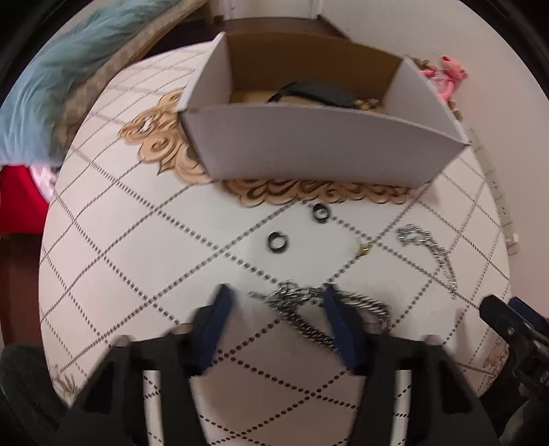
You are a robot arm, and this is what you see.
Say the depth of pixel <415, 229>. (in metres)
Around 0.144 m.
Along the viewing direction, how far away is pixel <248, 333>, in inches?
Depth: 4.7 in.
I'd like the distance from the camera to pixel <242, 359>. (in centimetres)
Maybe 11.4 cm.
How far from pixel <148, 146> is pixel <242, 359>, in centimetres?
Somewhere around 19.4 cm.
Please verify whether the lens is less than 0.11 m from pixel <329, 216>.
no
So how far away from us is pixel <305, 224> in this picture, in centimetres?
Somewhere near 14.2 cm.
